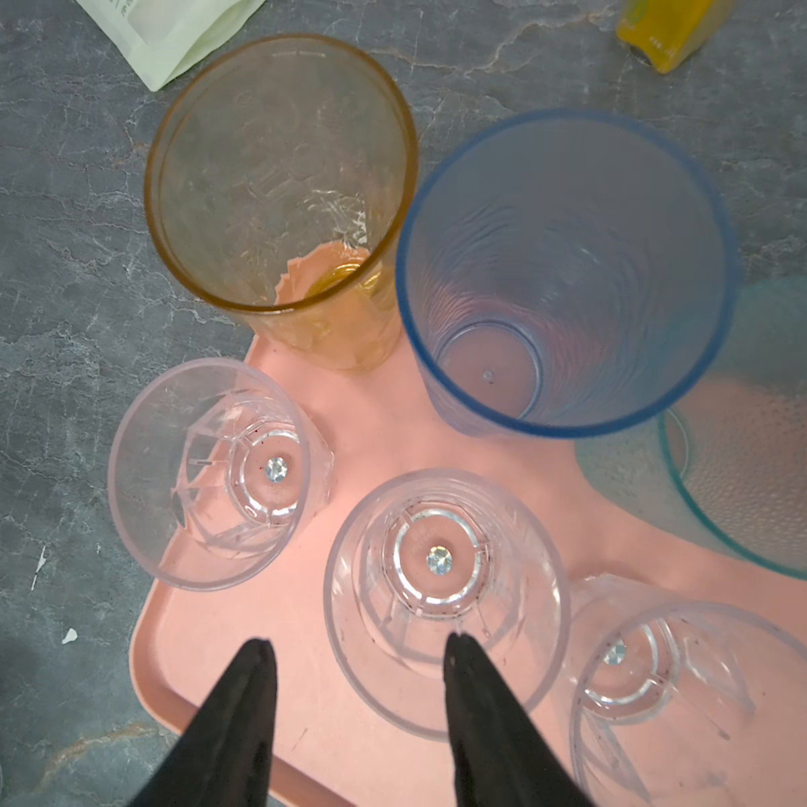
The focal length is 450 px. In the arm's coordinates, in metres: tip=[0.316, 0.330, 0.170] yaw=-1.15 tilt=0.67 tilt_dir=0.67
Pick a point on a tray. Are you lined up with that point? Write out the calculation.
Tray: at (395, 435)
Where the gripper would land, going straight down: (407, 551)
Error right in the picture ≈ -0.005 m
Error up in the picture ≈ 0.059 m
Picture right, in the arm's axes = (cos(yaw), sin(yaw)) = (cos(-1.15), sin(-1.15)) = (0.408, -0.913)
Picture up, in the arm's axes = (-sin(yaw), cos(yaw)) = (0.913, 0.408)
Move = error right * picture right + error up * picture up = -0.005 * (0.408, -0.913) + 0.059 * (0.913, 0.408) = (0.052, 0.029) m
Goal = tip + move = (0.316, 0.330) + (0.052, 0.029) = (0.368, 0.359) m
Distance to move = sqrt(0.052^2 + 0.029^2) = 0.060 m
Lined up (within 0.02 m)? 0.060 >= 0.02, so no
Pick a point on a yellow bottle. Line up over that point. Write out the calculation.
Yellow bottle: at (664, 26)
Where the gripper would land, going straight down: (407, 551)
Error right in the picture ≈ 0.146 m
Error up in the picture ≈ 0.259 m
Picture right, in the arm's axes = (cos(yaw), sin(yaw)) = (cos(-1.15), sin(-1.15)) = (0.408, -0.913)
Picture up, in the arm's axes = (-sin(yaw), cos(yaw)) = (0.913, 0.408)
Move = error right * picture right + error up * picture up = 0.146 * (0.408, -0.913) + 0.259 * (0.913, 0.408) = (0.296, -0.028) m
Goal = tip + move = (0.316, 0.330) + (0.296, -0.028) = (0.612, 0.302) m
Distance to move = sqrt(0.296^2 + (-0.028)^2) = 0.297 m
Lined up already (within 0.02 m)? 0.297 >= 0.02, so no
